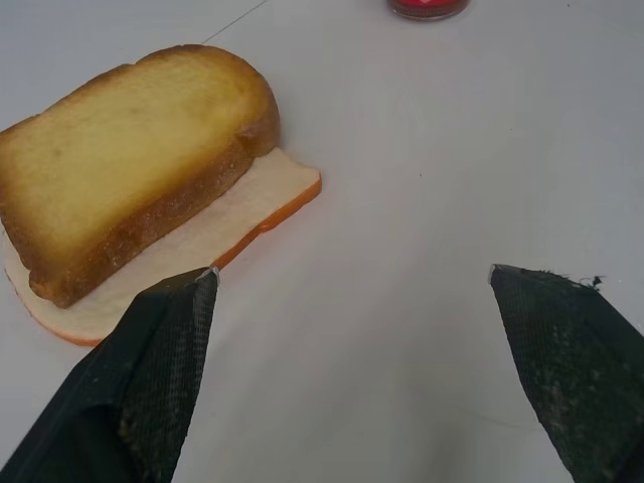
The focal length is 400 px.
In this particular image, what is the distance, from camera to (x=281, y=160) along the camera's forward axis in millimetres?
194

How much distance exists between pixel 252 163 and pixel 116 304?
88 millimetres

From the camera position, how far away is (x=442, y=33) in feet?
0.80

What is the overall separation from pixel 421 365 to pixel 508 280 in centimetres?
5.9

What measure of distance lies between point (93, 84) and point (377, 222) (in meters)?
0.17

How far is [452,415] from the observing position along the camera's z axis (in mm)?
125

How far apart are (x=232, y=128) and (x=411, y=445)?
5.98 inches

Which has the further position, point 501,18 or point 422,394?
point 501,18

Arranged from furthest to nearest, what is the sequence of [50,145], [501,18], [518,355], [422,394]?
[501,18] → [50,145] → [422,394] → [518,355]

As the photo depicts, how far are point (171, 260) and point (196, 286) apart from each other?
0.09 m

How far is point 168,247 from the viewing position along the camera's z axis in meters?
0.17

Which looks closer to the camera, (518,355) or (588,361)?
(588,361)

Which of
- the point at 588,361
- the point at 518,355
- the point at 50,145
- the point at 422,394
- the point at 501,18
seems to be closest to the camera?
the point at 588,361

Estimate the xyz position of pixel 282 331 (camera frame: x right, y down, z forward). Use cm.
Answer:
(-1.6, 3.5, 16.1)

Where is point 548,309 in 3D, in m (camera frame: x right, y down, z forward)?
(0.044, 0.012, 0.076)

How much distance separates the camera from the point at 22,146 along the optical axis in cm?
19.4

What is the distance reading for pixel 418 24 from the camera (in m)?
0.25

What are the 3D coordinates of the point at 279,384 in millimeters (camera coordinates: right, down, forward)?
(-15, 52, 148)

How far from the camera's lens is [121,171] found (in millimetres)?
178

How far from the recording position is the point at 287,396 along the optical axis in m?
0.14

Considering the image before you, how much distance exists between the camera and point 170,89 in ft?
0.67

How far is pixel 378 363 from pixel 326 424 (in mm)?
28
